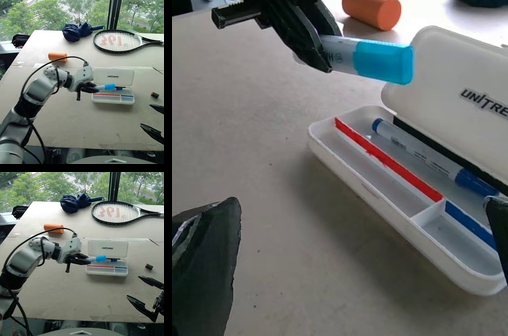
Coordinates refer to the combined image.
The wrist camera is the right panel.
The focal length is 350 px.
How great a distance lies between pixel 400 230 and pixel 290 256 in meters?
0.077

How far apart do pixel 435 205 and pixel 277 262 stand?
116 millimetres

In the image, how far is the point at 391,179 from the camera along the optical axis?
28.6cm

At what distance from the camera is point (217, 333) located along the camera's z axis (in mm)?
75

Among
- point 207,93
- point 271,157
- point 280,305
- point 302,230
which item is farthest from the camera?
point 207,93

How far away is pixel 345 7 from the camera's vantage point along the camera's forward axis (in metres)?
0.567

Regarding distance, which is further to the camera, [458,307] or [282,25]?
[282,25]

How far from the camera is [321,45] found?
27.6 cm

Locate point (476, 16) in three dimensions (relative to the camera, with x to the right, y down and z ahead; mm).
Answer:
(231, -257, 595)

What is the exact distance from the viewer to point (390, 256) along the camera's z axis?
23.0 centimetres

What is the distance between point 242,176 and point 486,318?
20.2 centimetres

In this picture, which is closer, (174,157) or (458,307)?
(458,307)

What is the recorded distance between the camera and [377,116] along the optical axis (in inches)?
13.28

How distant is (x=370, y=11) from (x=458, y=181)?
354 millimetres

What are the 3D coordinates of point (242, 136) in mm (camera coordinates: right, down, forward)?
(-93, -30, 326)

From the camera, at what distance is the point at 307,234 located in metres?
0.241

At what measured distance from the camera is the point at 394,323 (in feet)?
0.645
